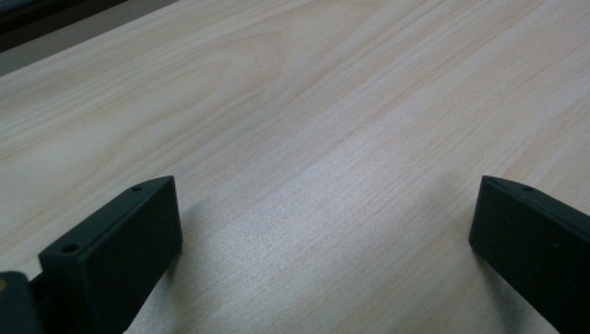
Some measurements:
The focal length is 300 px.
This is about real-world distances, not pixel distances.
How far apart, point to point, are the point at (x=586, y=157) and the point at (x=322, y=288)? roughly 106 millimetres
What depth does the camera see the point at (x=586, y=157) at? That's 108 millimetres.
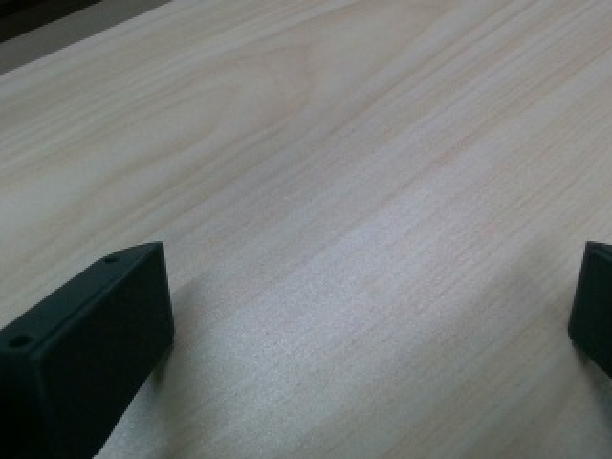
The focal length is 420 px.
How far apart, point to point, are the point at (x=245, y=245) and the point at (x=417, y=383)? roughly 49 millimetres
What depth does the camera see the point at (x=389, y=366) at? That's 86 millimetres.
